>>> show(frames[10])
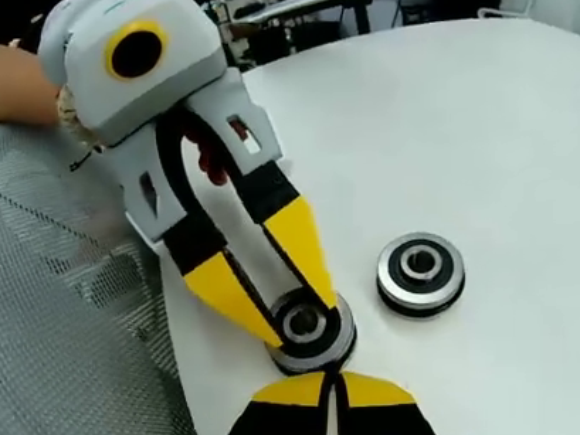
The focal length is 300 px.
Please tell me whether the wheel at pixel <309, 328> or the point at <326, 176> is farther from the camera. The point at <326, 176>
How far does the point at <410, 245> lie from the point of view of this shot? 0.139m
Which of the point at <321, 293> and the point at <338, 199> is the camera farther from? The point at <338, 199>
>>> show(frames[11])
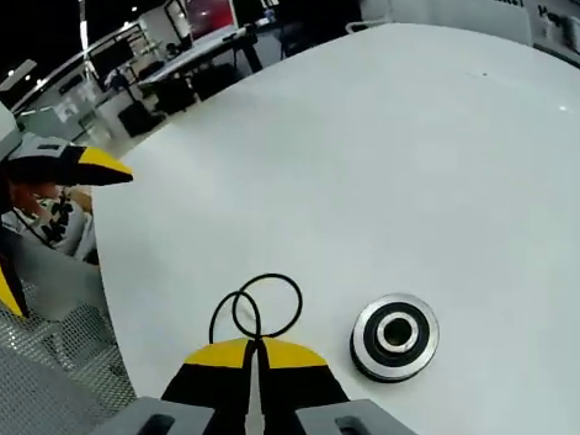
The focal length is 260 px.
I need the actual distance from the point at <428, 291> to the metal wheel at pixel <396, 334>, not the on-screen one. 0.041m
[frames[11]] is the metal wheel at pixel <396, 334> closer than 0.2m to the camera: Yes
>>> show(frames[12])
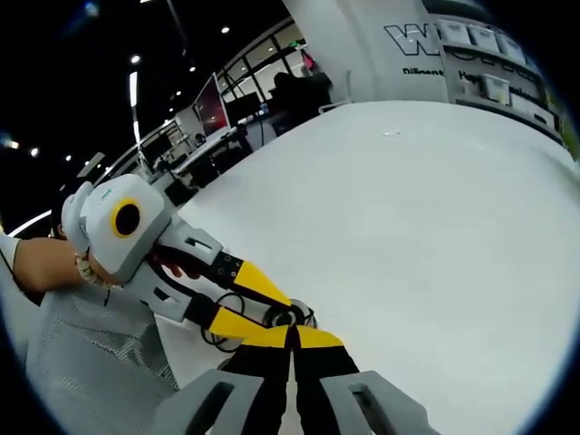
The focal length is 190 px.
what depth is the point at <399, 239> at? 0.171m
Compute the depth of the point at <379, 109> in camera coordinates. 0.561m
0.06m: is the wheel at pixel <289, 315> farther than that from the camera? Yes
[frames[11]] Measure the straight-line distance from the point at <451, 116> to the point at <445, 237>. 0.171m
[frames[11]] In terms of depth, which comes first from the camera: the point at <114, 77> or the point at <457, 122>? The point at <457, 122>
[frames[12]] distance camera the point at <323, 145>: 0.430m
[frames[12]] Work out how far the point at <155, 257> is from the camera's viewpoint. 0.145m
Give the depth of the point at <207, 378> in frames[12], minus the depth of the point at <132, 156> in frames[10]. -0.085m
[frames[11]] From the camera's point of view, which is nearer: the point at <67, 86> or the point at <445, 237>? The point at <445, 237>
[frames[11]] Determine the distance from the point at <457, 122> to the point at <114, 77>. 3.325m
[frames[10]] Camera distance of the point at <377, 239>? 0.170m
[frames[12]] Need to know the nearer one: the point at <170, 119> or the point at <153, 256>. The point at <153, 256>
